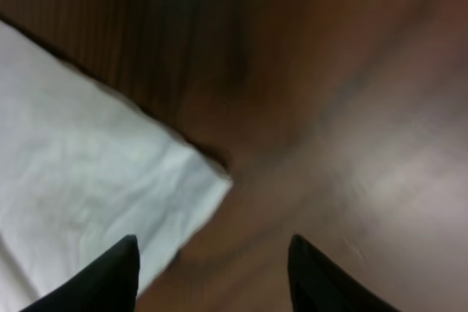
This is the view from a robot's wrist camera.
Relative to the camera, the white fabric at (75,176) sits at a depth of 0.156 m.
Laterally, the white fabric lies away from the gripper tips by 0.077 m to the left.
